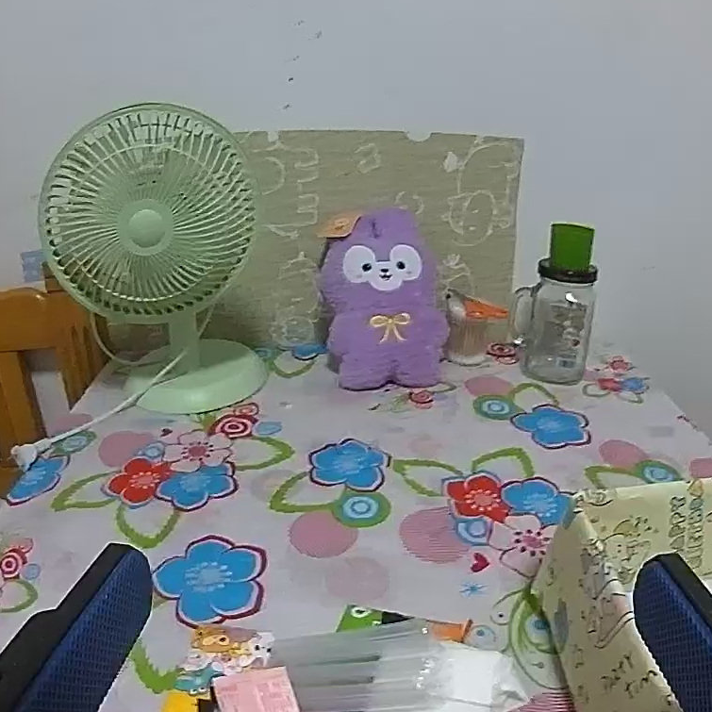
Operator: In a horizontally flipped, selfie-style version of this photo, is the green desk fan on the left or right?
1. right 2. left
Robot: 1. right
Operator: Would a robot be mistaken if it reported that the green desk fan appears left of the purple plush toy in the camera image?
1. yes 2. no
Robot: 2. no
